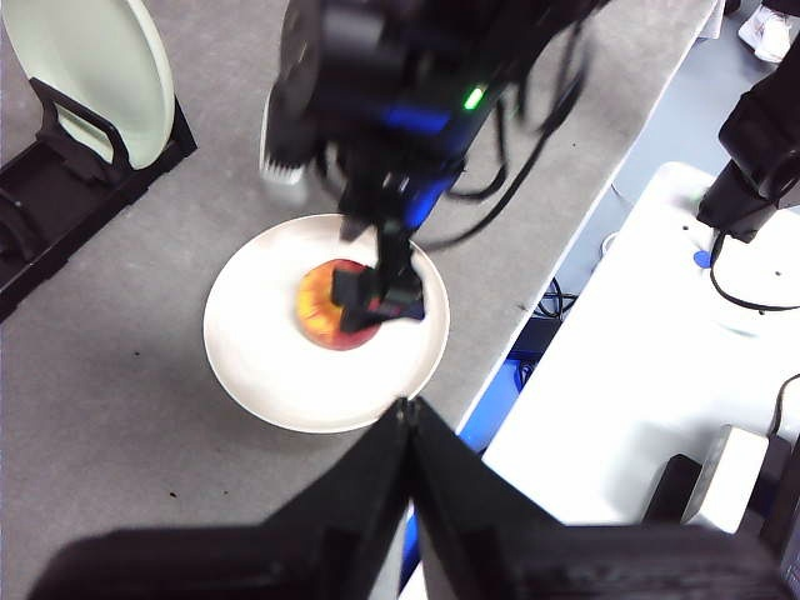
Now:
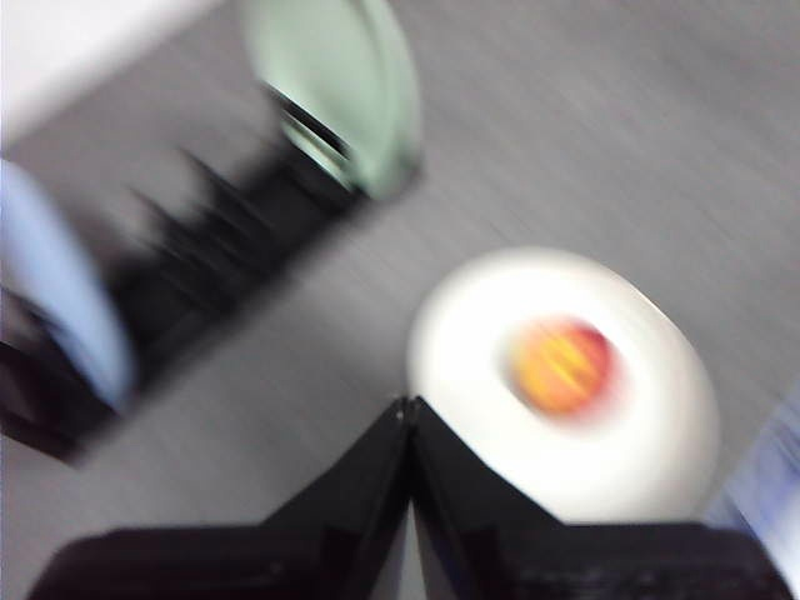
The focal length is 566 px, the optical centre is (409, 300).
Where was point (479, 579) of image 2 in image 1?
on the gripper
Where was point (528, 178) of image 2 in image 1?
hidden
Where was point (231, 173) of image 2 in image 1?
out of view
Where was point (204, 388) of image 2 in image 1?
out of view
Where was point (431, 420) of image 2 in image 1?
on the gripper
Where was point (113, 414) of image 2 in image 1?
out of view
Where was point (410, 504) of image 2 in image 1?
on the gripper
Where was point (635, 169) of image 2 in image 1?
hidden
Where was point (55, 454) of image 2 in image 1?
out of view
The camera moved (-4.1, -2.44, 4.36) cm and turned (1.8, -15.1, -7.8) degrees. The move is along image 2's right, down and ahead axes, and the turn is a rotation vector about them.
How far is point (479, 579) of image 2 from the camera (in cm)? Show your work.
Same point in image 1: it moves with the camera, so can't triangulate
Depth by eye ≈ 6.3 cm
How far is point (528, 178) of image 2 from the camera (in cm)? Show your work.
Same point in image 1: hidden, so can't triangulate
Depth by eye ≈ 54.4 cm
